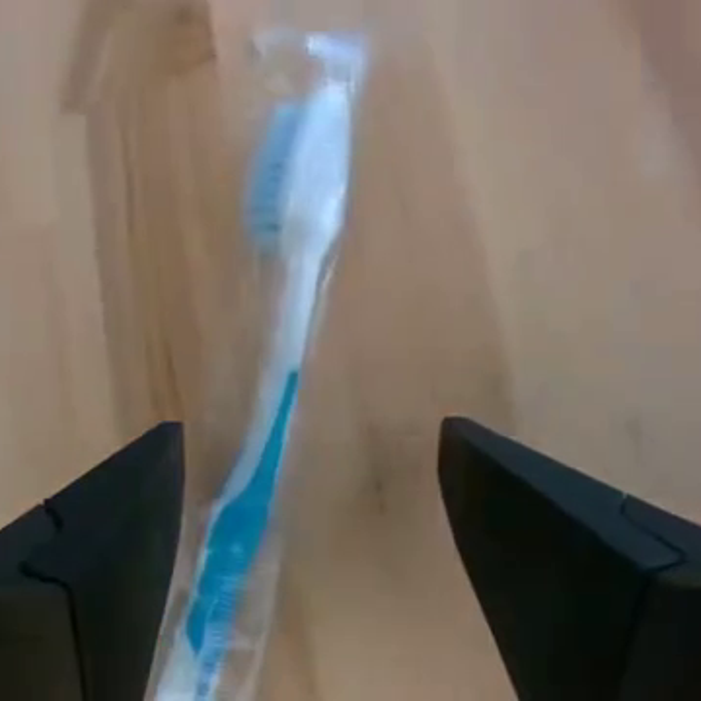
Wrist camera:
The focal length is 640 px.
In a straight line, how far is the toothbrush from the fingertips? No need to be exact.
=> 6 cm
